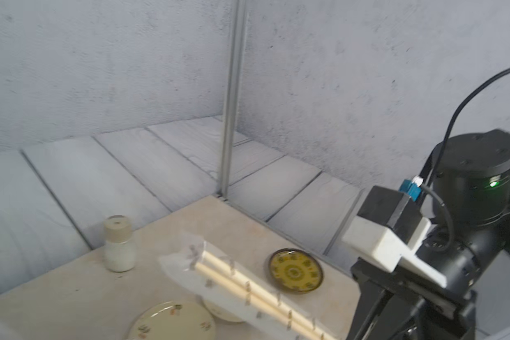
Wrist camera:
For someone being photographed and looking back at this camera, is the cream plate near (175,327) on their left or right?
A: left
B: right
B: right
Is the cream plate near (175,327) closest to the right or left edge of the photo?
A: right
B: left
B: left
